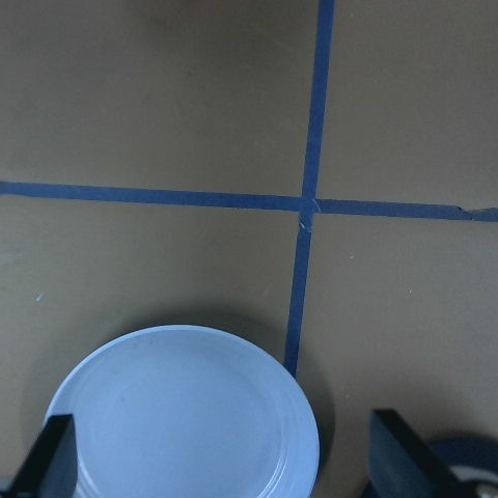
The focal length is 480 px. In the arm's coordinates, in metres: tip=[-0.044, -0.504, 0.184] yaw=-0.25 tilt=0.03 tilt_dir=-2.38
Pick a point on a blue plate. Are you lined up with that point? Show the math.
Blue plate: pixel (182, 416)
Spot straight below the gripper: (204, 293)
Error right in the image ≈ -0.018 m
Error up in the image ≈ -0.094 m
Image right, in the arm's axes = (cos(yaw), sin(yaw)) = (cos(-0.25), sin(-0.25)) = (0.969, -0.247)
Image up, in the arm's axes = (-sin(yaw), cos(yaw)) = (0.247, 0.969)
Move = error right × image right + error up × image up = -0.018 × (0.969, -0.247) + (-0.094) × (0.247, 0.969) = (-0.041, -0.087) m
New position = tip + move = (-0.044, -0.504) + (-0.041, -0.087) = (-0.085, -0.591) m
Length of the move = √((-0.041)² + (-0.087)²) = 0.096 m
Lined up (within 0.02 m)? 0.096 ≥ 0.02, so no
